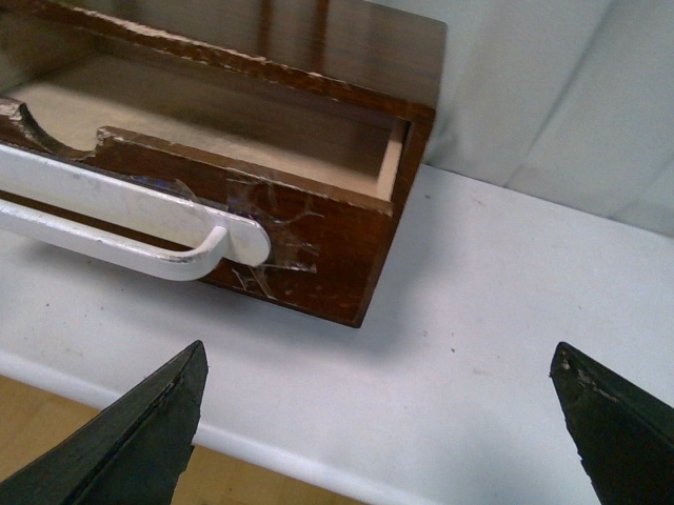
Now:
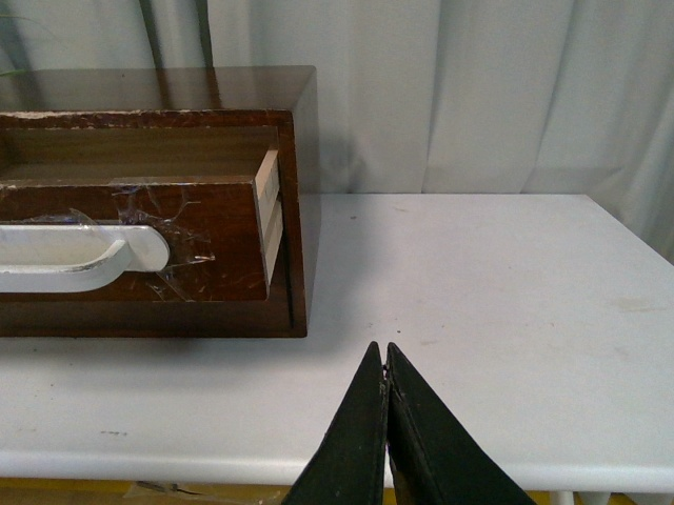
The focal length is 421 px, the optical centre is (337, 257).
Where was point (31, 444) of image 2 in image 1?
[76, 369]
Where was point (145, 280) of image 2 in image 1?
[233, 266]
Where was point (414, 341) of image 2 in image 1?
[466, 366]
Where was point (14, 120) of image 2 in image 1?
[121, 30]
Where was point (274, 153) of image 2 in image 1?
[397, 147]
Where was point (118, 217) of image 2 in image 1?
[226, 202]
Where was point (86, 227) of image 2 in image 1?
[189, 204]
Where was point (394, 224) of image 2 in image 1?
[469, 218]
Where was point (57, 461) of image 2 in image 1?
[98, 394]
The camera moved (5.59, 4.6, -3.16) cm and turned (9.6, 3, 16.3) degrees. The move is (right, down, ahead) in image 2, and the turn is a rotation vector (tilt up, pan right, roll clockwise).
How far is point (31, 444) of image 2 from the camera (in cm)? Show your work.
Same point in image 1: (76, 369)
Lens distortion: small
Without the rotation = (76, 369) rotated by (-9.6, -3, -16.3) degrees = (80, 536)
Shift in y = 536 - 444 = 92 px
Pixels from centre = 536 - 257 = 279 px
Depth = (focal length * move down - pixels from centre * move ahead) / shift = (421 * 4.6 - 279 * (-3.16)) / 92 = (1936.6 - (-881.64)) / 92 = 2818.24 / 92 = 30.6 cm
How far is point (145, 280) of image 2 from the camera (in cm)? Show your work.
Same point in image 1: (233, 266)
Lens distortion: small
Without the rotation = (233, 266) rotated by (-9.6, -3, -16.3) degrees = (224, 371)
Shift in y = 371 - 280 = 91 px
Pixels from centre = 371 - 257 = 114 px
Depth = (focal length * move down - pixels from centre * move ahead) / shift = (421 * 4.6 - 114 * (-3.16)) / 91 = (1936.6 - (-360.24)) / 91 = 2296.84 / 91 = 25.2 cm
